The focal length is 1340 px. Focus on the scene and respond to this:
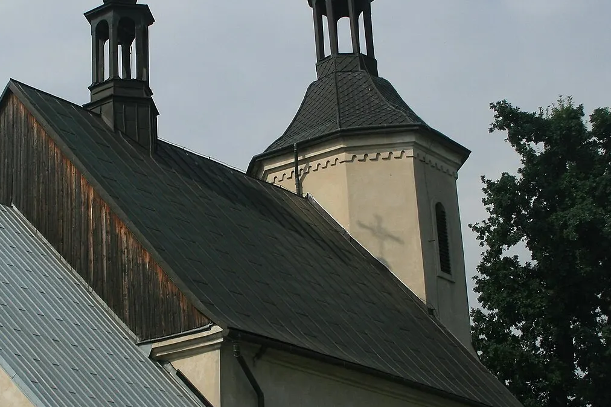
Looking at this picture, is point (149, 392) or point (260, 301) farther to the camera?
point (260, 301)

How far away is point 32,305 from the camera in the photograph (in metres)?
16.9

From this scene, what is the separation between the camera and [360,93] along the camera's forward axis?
97.1 feet

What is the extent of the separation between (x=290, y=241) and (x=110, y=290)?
19.1 feet

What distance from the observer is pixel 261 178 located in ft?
96.1

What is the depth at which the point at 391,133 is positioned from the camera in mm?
28186

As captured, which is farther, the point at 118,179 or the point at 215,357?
the point at 118,179

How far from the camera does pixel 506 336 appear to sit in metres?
29.4

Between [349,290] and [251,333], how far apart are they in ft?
20.6

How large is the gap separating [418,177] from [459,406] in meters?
6.84

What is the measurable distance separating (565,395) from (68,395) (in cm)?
1637

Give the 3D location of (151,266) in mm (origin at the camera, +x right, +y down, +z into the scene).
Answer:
(-2094, 859, 18105)

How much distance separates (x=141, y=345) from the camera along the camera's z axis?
58.0ft

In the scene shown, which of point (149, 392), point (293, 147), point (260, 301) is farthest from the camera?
point (293, 147)

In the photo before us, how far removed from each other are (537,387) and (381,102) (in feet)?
22.6

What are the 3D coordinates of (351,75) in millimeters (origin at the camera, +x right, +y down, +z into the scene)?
(1028, -2865, 30237)

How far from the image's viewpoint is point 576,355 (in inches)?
1143

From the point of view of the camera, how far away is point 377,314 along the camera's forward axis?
23.5m

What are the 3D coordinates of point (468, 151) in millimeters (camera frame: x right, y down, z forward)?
(3548, -1131, 29752)

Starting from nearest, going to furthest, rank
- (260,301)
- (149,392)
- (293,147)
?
1. (149,392)
2. (260,301)
3. (293,147)

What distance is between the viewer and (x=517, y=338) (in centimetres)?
2929

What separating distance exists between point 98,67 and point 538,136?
10949 mm

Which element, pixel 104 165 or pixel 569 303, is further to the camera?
pixel 569 303
